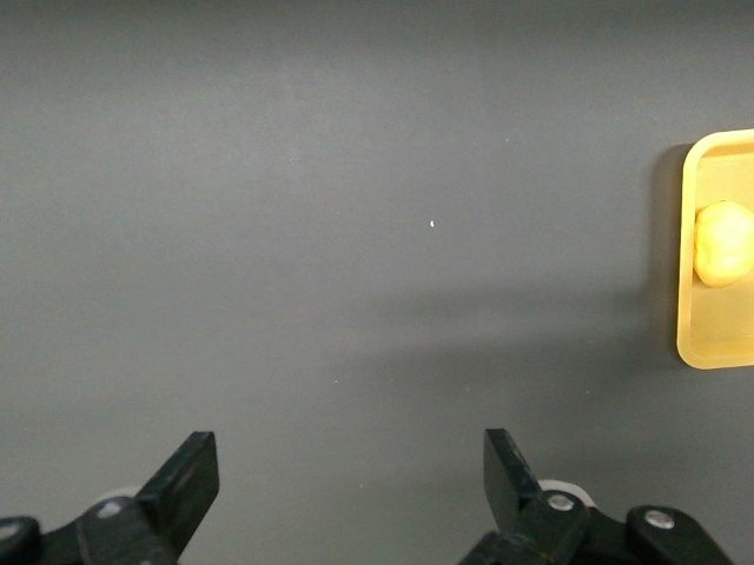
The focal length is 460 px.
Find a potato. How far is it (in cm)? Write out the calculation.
Position in the image: (720, 244)
Endpoints: (723, 201), (723, 286)
Apparent span = 286 − 201 = 85 px
True span ≈ 9.2 cm
Distance = focal length × true span / apparent span = 460 × 9.2 / 85 = 49.8 cm
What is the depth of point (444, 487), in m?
0.583
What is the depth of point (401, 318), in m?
0.539
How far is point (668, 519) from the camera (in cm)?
9.5
